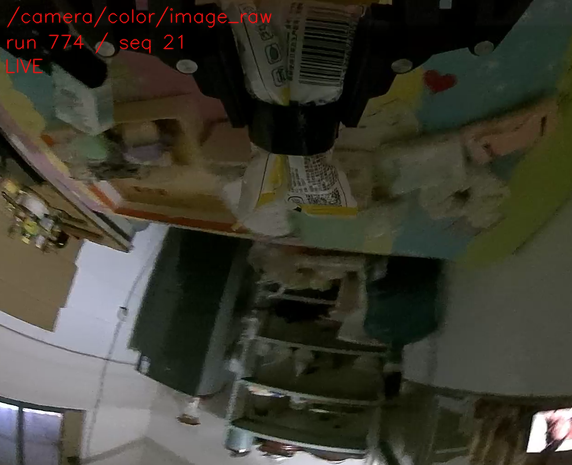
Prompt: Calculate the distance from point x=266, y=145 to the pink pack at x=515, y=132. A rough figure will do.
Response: 0.21m

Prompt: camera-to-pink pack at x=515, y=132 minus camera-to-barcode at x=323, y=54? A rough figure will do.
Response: 0.09m

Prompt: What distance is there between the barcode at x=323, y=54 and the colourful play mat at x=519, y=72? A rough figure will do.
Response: 0.19m

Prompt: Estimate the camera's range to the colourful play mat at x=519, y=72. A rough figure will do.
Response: 0.13m

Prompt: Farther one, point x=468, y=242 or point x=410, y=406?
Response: point x=410, y=406

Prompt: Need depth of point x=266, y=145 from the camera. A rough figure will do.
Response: 0.11m

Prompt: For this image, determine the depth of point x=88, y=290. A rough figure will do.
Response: 1.56m

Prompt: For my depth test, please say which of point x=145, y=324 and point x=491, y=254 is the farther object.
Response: point x=145, y=324

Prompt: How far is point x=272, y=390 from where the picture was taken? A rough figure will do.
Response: 1.78m

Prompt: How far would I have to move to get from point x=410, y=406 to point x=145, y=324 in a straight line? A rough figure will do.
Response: 1.90m

